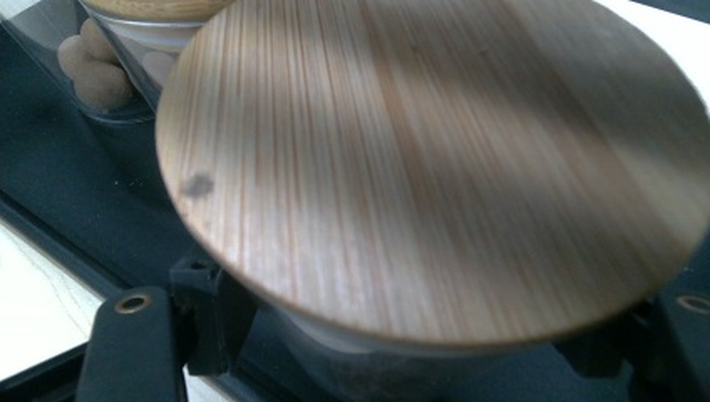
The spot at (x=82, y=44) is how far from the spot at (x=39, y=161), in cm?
The 3D distance between the spot at (x=39, y=161) and the spot at (x=82, y=44) comes to 6.0 centimeters.

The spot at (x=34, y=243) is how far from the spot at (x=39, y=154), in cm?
The 3D distance between the spot at (x=39, y=154) and the spot at (x=34, y=243) comes to 4.1 centimeters.

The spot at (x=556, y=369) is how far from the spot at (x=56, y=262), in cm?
The 3D distance between the spot at (x=56, y=262) and the spot at (x=556, y=369) comes to 18.9 centimeters.

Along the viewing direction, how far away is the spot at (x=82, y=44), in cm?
The camera sees the spot at (x=82, y=44) at a depth of 13.8 centimeters.

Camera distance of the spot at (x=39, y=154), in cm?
From where the picture was taken, the spot at (x=39, y=154) is about 16.3 centimeters away.

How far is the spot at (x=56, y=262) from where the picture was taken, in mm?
Along the camera's viewing axis, the spot at (x=56, y=262) is 147 millimeters out.

